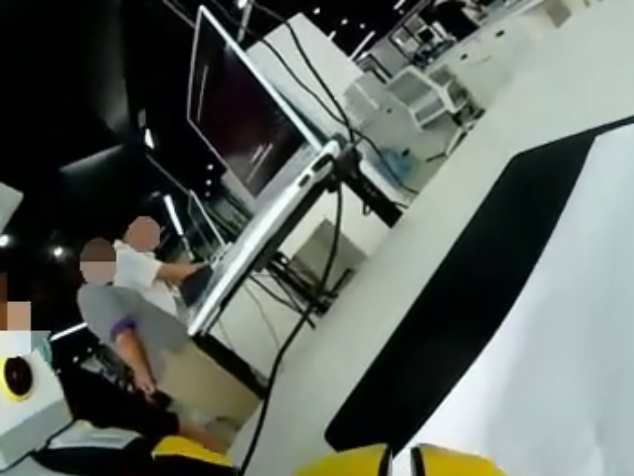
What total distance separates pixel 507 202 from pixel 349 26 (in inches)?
216.54

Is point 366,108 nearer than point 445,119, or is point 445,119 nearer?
point 445,119

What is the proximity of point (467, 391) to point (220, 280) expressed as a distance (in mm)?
276

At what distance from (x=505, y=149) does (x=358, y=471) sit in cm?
39.3

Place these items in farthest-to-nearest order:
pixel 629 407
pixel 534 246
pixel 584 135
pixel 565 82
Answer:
pixel 565 82 → pixel 584 135 → pixel 534 246 → pixel 629 407

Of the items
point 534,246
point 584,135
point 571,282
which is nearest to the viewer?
point 571,282

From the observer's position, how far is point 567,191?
22.8cm

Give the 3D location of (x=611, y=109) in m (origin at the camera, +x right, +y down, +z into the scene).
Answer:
(0.252, -0.126, 0.255)

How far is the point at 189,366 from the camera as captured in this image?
5.049 feet

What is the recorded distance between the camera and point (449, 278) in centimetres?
28.0

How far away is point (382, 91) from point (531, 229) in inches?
138.21

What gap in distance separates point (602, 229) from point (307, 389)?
284mm

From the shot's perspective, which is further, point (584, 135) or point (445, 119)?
point (445, 119)

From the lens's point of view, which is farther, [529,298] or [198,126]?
[198,126]

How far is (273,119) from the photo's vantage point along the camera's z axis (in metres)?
0.453

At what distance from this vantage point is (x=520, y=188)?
29.2 cm

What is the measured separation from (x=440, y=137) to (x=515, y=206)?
10.297ft

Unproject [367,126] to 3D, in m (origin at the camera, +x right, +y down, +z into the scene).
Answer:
(0.492, -1.167, 3.848)

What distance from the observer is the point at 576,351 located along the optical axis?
0.431 ft

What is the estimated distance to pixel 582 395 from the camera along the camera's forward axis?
113mm

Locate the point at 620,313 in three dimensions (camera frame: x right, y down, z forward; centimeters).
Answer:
(12.8, 2.9, 12.3)

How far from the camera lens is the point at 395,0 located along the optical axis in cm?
466.5

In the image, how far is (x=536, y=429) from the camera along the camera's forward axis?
0.121m
